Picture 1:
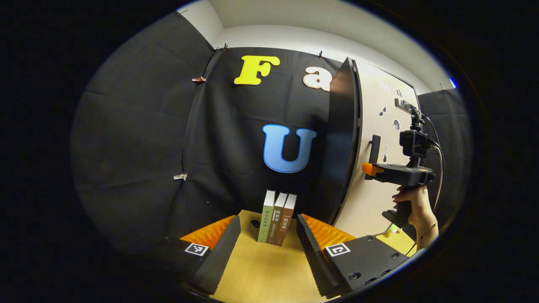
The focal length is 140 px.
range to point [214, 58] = 754 millimeters
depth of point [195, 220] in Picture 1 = 847 millimeters
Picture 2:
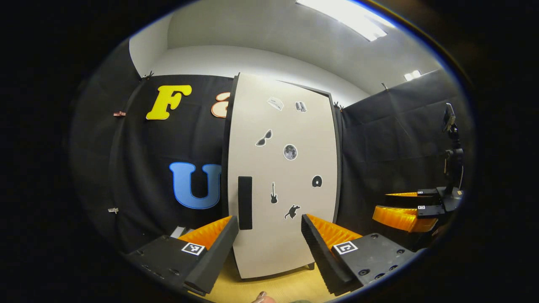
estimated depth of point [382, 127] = 730 millimeters
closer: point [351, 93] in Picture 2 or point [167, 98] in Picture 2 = Point [167, 98] in Picture 2
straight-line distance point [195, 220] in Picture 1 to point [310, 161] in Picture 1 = 1017 millimeters
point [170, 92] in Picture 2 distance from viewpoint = 709 millimeters
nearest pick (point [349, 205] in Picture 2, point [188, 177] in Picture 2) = Point [188, 177] in Picture 2
